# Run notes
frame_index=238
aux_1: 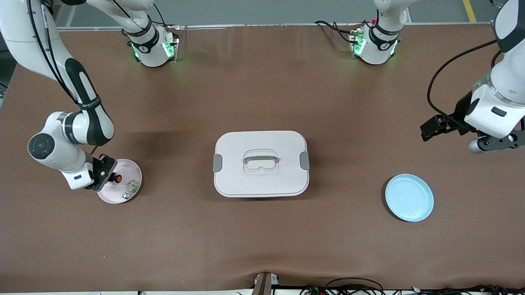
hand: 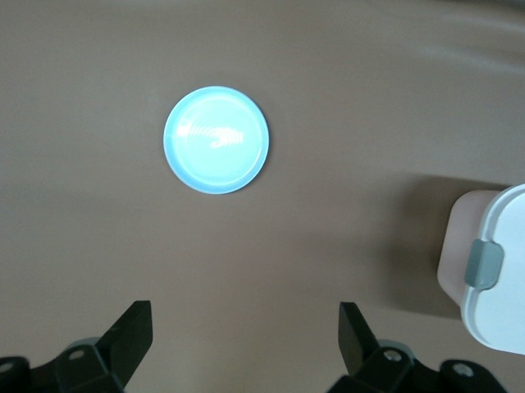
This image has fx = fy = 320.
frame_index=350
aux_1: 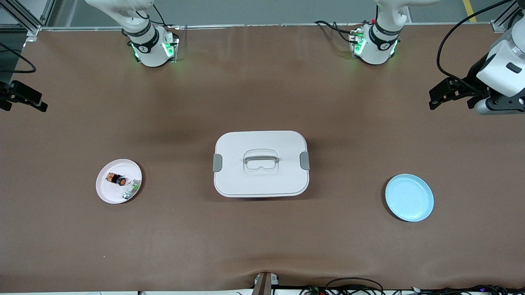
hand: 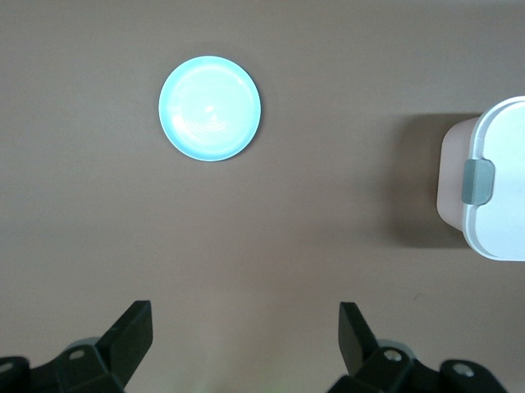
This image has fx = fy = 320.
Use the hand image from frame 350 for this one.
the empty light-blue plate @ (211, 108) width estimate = 7.3 inches
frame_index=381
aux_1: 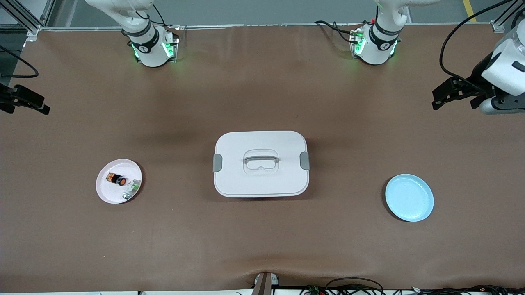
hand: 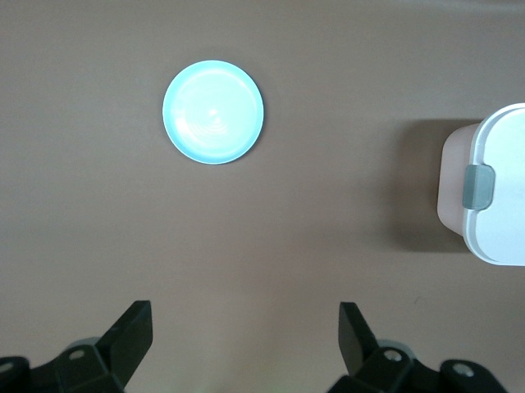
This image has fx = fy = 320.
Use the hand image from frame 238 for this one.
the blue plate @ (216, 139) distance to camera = 22.2 inches
